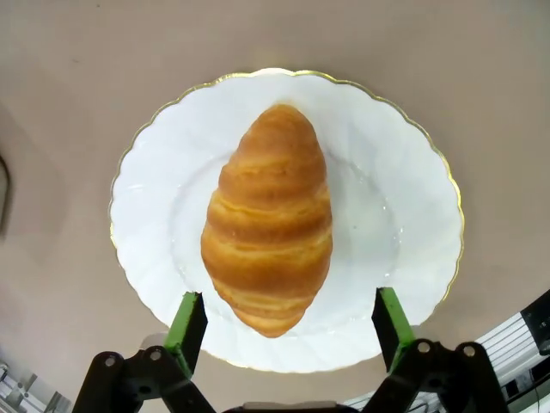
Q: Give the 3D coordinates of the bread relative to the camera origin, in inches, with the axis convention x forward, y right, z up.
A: [5.3, -0.2, -0.5]
